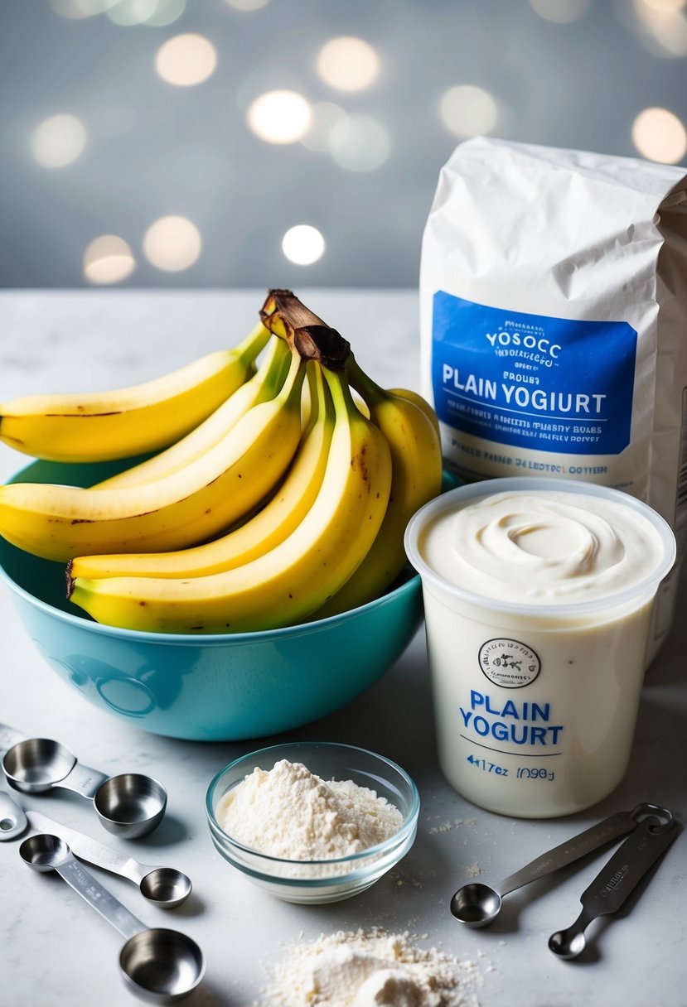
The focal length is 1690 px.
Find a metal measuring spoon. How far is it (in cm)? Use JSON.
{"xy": [599, 834], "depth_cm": 70.6}
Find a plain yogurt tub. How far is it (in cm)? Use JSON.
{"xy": [538, 635], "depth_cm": 68.4}
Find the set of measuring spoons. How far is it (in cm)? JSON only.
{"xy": [603, 886], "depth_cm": 68.2}
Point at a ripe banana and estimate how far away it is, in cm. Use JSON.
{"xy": [278, 568], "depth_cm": 72.1}
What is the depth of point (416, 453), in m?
0.78
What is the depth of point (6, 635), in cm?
87.6
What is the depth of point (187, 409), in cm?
83.7
